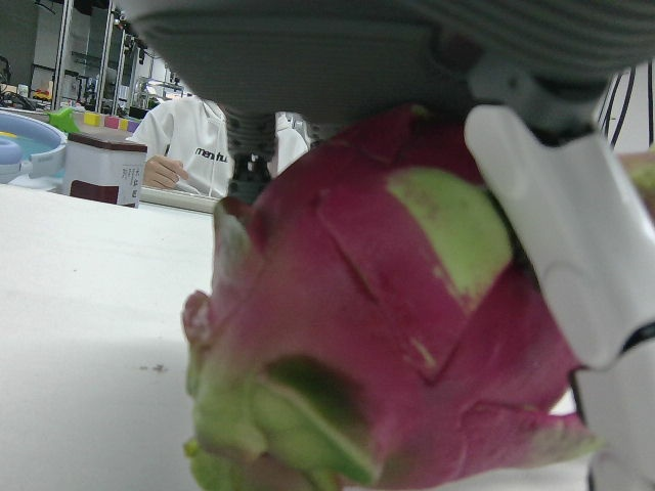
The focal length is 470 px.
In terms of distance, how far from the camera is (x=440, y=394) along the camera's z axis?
92 millimetres

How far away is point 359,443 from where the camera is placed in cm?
9.2

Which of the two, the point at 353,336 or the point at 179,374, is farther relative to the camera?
the point at 179,374

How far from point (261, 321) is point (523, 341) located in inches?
2.02

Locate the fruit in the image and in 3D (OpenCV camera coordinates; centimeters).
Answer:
(389, 337), at (1.1, 1.7, 8.7)

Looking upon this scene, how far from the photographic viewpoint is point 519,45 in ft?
0.221

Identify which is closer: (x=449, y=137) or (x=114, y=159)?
(x=449, y=137)

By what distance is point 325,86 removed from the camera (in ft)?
0.293

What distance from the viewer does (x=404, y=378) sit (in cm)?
9.0

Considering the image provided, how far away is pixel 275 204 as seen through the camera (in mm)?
98

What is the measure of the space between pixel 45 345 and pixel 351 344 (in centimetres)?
16.5

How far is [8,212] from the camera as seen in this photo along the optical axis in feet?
1.198

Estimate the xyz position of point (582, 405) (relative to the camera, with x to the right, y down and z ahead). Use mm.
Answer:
(40, 25, 74)

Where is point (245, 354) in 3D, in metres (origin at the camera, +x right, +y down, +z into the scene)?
(-0.017, 0.022, 0.096)

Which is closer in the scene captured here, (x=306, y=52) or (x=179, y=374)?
(x=306, y=52)

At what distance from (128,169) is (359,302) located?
0.578m

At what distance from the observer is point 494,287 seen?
8.9 centimetres

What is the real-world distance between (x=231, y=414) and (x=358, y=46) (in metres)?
0.075
